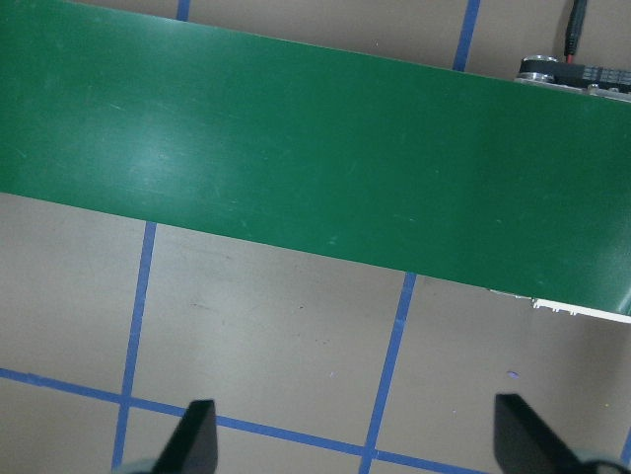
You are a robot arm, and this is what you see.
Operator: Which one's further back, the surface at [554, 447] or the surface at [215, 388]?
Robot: The surface at [215, 388], it's more distant.
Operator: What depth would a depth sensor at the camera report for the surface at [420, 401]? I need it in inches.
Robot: Looks like 17.0 in.
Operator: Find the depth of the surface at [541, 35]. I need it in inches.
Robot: It's about 14.9 in away.
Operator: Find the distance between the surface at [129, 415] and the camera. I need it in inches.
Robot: The camera is 17.8 in from the surface at [129, 415].
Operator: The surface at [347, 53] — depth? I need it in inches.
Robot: Somewhere near 12.8 in.
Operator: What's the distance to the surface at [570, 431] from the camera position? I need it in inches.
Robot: Around 16.8 in.
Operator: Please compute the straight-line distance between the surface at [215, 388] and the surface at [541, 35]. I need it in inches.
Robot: About 16.9 in.
